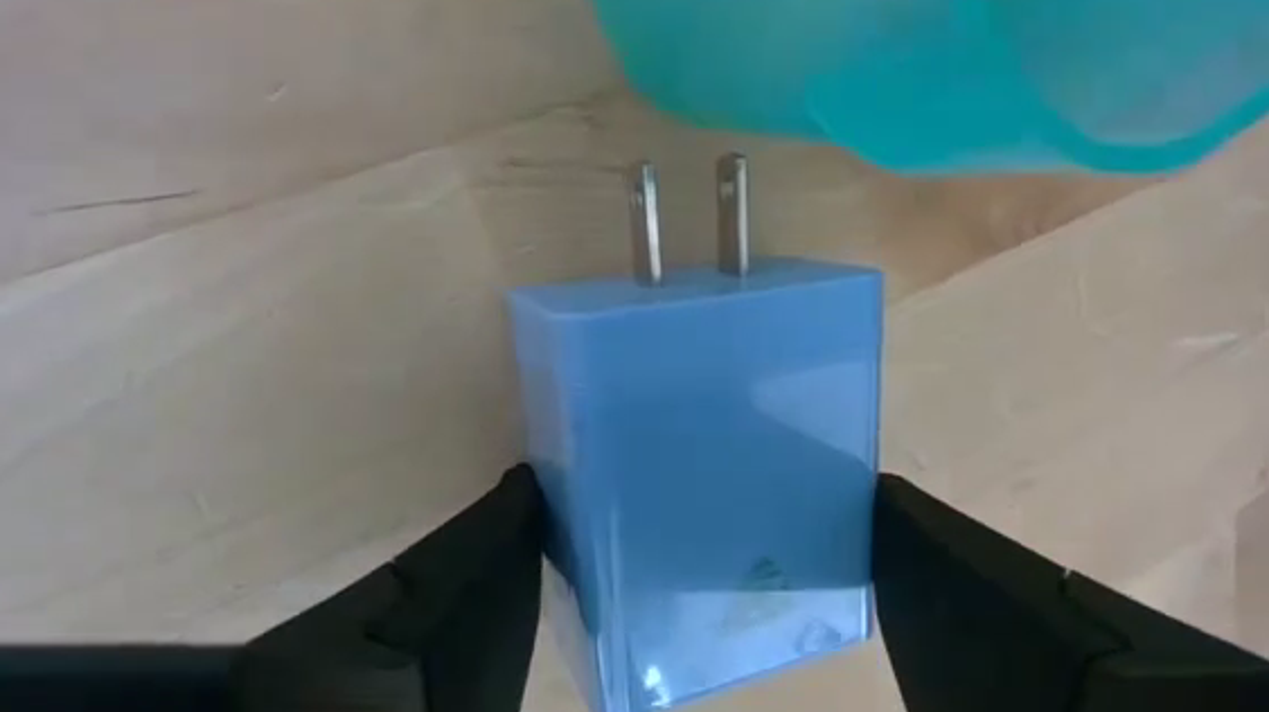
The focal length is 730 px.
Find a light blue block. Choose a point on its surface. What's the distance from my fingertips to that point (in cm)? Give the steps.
Where the fingertips would meet: at (698, 507), depth ≈ 11.0 cm
Light blue block: at (702, 379), depth ≈ 8.6 cm
Forward = object depth - fingertip depth = 8.6 - 11.0 = -2.4 cm
Right of the fingertips ≈ -0.2 cm
Down from the fingertips ≈ -1.9 cm
Distance = √(forward² + right² + down²) = √((-2.4)² + (-0.2)² + (-1.9)²) = 3.1 cm
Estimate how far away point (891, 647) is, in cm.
9.2
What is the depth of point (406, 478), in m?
0.102
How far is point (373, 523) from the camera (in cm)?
10.2
